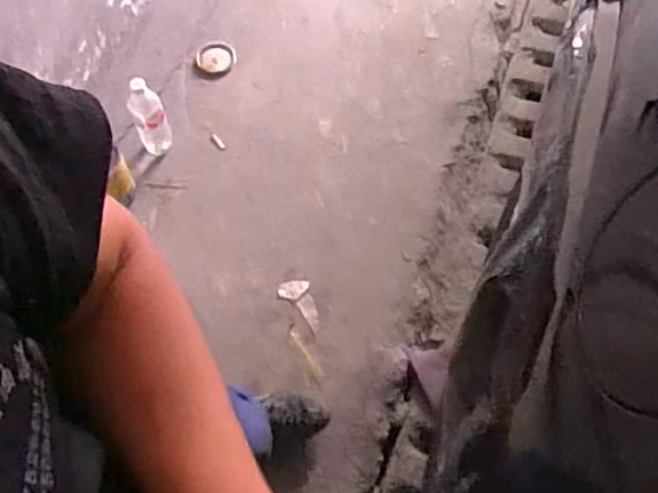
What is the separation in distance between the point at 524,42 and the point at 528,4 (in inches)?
5.40

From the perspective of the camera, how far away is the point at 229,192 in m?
1.590

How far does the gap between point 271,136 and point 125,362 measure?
51.91 inches

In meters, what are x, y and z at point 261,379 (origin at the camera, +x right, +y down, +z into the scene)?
(-0.132, 0.260, 1.339)

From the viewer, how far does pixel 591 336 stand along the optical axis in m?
0.587

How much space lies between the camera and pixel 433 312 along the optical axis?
1495 mm

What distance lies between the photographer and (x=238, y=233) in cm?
154.7

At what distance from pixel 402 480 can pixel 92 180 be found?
45.86 inches

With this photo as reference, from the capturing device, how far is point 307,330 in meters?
1.433

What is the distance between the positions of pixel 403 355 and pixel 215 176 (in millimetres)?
600

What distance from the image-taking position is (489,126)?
5.658ft

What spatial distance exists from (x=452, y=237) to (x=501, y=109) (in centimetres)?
39.5

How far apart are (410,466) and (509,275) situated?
2.864 feet

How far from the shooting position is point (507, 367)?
620 mm

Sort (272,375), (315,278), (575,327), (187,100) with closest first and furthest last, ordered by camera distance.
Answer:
1. (575,327)
2. (272,375)
3. (315,278)
4. (187,100)

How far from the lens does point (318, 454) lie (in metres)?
1.337

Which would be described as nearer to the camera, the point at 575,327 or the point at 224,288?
the point at 575,327

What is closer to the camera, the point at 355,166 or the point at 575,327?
the point at 575,327

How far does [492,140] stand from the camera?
171.7 centimetres

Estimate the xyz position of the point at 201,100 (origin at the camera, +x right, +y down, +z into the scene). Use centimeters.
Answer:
(-31.3, -36.1, 169.6)

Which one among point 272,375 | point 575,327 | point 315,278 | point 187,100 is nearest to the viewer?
point 575,327

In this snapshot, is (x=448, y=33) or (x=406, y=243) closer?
(x=406, y=243)

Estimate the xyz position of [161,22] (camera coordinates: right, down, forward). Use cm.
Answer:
(-42.8, -57.5, 176.6)
